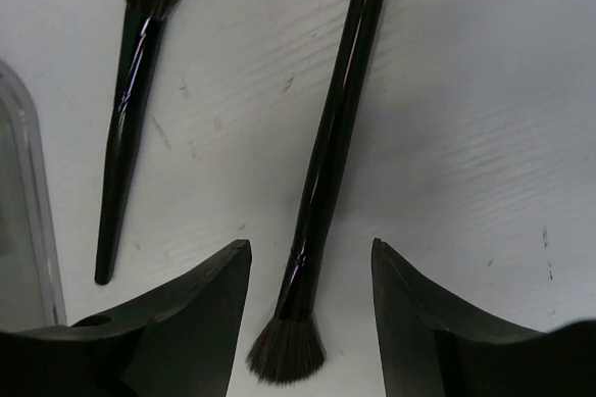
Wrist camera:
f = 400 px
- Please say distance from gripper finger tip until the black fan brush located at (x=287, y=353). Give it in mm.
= 77
